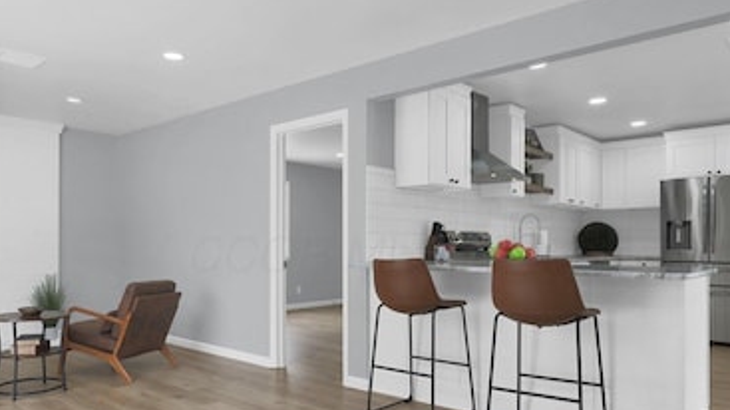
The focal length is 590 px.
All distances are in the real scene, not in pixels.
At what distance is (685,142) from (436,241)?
3.88 metres

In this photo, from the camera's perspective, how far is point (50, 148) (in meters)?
6.81

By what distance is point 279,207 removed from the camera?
550cm

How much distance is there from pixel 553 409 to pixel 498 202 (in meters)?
3.51

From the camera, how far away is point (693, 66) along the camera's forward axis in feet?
16.9

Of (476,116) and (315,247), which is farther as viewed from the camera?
(315,247)

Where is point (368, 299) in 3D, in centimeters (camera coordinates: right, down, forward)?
(2, 75, 462)

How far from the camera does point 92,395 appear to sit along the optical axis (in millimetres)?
4275

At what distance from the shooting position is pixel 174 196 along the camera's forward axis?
6573mm

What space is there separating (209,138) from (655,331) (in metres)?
4.50

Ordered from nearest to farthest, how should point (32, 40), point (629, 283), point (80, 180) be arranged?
point (629, 283)
point (32, 40)
point (80, 180)

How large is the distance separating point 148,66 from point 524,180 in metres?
3.71

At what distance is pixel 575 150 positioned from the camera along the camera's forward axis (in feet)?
25.6

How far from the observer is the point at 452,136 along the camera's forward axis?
5070mm

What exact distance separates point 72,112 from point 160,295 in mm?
2652

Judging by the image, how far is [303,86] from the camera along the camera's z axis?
526 cm

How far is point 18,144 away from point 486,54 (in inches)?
211

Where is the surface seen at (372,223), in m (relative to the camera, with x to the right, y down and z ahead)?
(0.05, 0.16, 4.79)

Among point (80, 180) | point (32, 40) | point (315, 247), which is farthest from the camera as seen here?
point (315, 247)

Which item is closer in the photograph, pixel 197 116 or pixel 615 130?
pixel 197 116

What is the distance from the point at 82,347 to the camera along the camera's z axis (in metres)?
4.83

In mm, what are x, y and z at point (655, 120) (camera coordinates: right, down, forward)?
(3312, -948, 7243)

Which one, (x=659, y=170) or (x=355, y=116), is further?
(x=659, y=170)
